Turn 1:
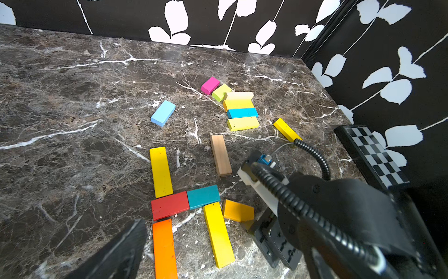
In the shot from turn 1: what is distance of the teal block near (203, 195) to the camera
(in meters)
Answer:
0.298 meters
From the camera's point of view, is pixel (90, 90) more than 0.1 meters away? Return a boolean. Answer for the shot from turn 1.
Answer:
true
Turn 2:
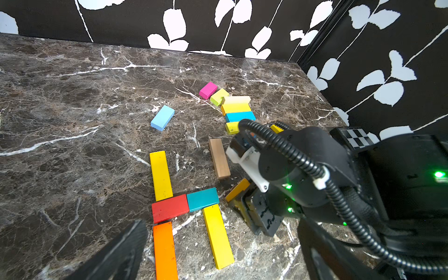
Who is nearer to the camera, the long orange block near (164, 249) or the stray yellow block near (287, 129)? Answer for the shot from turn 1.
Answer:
the long orange block
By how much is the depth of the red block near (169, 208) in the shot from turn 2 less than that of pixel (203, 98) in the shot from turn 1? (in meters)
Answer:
0.166 meters
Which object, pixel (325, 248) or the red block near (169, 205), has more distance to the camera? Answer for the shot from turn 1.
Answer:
the red block near (169, 205)
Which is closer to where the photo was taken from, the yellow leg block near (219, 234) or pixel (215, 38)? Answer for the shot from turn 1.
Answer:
the yellow leg block near (219, 234)
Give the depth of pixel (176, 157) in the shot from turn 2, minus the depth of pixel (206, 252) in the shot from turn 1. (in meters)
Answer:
0.073 meters
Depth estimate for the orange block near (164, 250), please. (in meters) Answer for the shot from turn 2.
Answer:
0.243 meters
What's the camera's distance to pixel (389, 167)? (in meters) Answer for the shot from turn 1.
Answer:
0.518 meters
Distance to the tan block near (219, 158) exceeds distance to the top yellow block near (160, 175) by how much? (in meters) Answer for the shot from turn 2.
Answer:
0.059 meters
